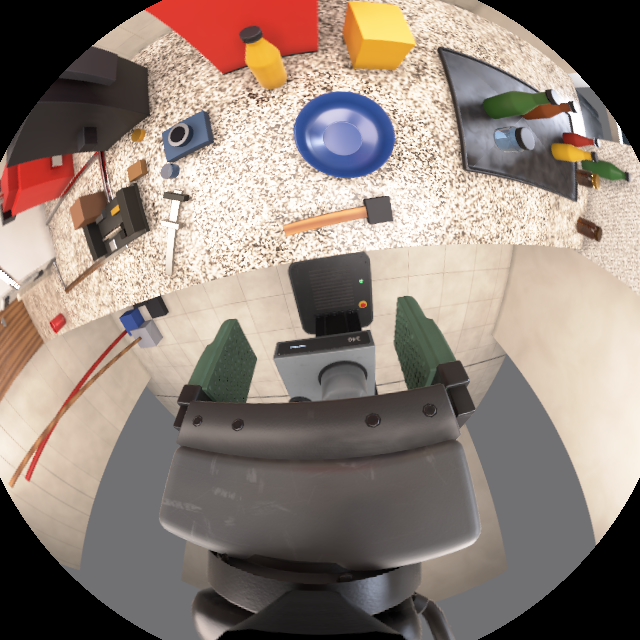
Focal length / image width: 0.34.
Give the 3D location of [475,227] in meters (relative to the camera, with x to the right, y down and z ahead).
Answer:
(0.379, -0.226, 0.395)

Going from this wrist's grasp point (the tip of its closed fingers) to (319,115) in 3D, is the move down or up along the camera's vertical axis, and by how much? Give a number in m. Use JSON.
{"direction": "up", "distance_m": 0.384}

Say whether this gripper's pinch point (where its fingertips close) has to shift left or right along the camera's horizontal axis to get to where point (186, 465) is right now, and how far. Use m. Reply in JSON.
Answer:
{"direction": "left", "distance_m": 0.043}

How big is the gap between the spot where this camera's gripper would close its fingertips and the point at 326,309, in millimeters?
1157

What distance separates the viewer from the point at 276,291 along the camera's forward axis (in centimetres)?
149.4

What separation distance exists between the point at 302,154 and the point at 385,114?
0.170m

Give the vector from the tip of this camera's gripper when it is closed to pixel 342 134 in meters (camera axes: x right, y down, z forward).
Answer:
(0.043, -0.359, 0.168)

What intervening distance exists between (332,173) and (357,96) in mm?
166

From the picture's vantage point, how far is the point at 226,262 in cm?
45.4

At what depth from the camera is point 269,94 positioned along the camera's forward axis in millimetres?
245

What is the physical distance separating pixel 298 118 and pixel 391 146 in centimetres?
16.8

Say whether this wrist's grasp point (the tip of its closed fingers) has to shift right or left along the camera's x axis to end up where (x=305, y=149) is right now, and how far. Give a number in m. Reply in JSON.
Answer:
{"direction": "left", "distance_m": 0.025}

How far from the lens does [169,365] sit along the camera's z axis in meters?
1.968

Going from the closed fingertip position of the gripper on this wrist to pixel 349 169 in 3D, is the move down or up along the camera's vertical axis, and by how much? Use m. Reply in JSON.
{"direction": "up", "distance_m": 0.287}

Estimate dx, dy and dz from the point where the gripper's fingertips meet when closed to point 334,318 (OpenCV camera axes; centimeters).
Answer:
(8.5, -1.6, 112.3)

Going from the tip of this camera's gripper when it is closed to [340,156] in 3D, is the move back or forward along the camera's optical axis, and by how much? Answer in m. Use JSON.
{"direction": "forward", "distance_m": 0.194}

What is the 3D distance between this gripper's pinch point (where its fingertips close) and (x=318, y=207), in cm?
35.0

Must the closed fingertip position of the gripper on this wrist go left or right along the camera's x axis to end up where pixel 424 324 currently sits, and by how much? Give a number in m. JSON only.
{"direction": "right", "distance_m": 0.050}

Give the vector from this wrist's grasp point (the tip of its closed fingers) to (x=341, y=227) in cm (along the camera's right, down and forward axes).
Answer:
(4.5, -19.9, 28.5)

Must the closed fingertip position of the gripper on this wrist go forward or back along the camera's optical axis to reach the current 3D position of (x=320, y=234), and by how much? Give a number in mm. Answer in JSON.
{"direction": "forward", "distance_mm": 293}
